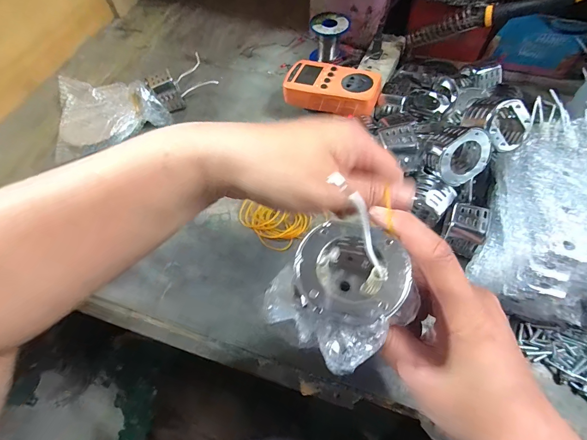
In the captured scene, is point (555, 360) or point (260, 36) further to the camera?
point (260, 36)

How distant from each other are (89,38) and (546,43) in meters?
0.768

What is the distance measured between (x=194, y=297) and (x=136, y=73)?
42.8 centimetres

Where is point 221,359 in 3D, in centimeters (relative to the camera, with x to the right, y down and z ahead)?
(-7.3, 14.1, 31.6)

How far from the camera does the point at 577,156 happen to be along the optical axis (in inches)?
11.90

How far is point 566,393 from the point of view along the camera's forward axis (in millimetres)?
292

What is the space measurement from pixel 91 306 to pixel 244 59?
45.4 centimetres

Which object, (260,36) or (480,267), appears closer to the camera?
(480,267)

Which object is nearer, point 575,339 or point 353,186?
point 353,186

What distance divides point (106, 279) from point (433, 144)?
32.5 centimetres

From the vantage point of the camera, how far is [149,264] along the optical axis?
1.174ft

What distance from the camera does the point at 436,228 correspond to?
1.209 ft

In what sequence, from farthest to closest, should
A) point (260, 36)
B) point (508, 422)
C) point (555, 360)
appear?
point (260, 36) → point (555, 360) → point (508, 422)

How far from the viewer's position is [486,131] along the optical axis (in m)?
0.317

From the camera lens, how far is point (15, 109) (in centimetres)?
51.0

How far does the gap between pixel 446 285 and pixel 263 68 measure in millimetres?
498

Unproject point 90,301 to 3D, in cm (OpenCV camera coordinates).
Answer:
(-20.6, 8.3, 31.7)

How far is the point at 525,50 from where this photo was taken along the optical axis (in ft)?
1.614

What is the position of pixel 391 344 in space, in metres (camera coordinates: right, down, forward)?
(0.059, 0.075, 0.189)

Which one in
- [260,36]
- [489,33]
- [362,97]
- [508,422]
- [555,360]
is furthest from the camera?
[260,36]

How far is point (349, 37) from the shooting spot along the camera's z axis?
21.96 inches

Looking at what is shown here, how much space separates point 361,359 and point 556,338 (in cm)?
25.5

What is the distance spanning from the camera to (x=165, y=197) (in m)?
0.182
